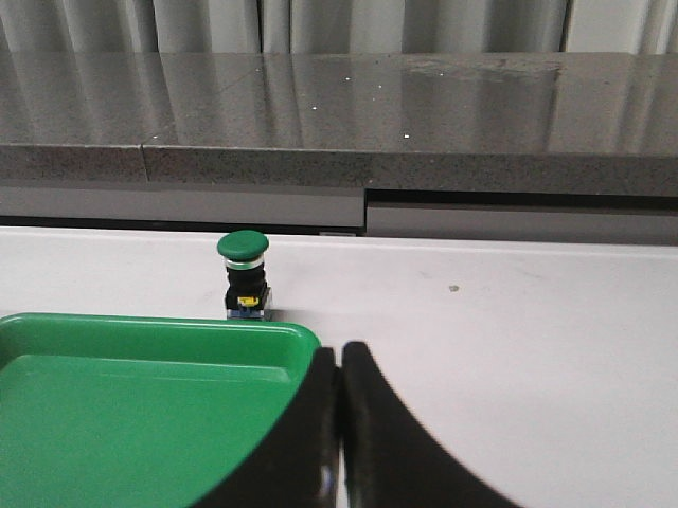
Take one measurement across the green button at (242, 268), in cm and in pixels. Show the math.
Physical span: about 6.6 cm
Edge pixels: (242, 231), (244, 318)
Span in pixels = sqrt((244 - 242)^2 + (318 - 231)^2) = 87 px
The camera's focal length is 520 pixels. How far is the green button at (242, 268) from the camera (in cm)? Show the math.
Distance from the camera = focal length * physical span / span in pixels = 520 * 6.6 / 87 = 39.4 cm
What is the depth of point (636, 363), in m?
0.377
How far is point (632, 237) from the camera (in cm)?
53.0
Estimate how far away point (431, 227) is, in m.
0.549
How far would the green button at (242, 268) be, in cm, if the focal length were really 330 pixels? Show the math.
Distance from the camera = focal length * physical span / span in pixels = 330 * 6.6 / 87 = 25.0 cm
